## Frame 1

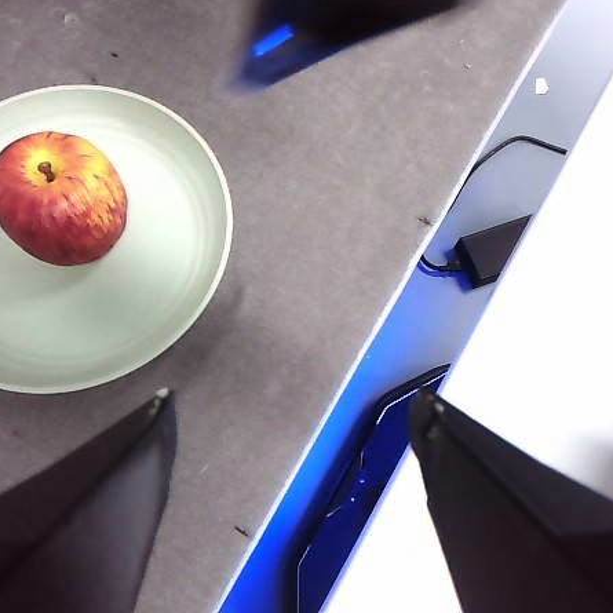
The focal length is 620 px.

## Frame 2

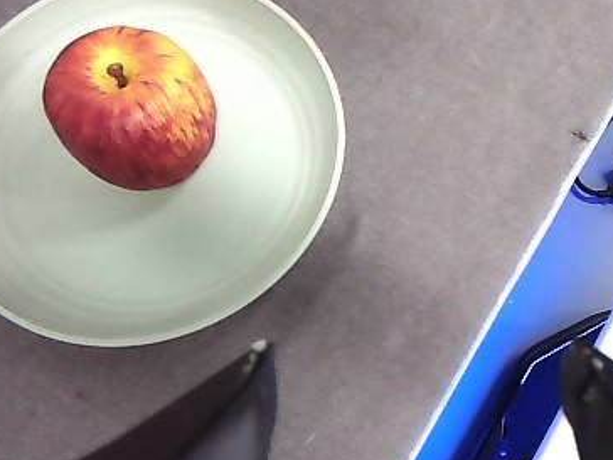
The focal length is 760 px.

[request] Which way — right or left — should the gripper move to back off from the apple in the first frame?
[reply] right
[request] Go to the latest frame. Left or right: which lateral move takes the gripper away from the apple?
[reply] right
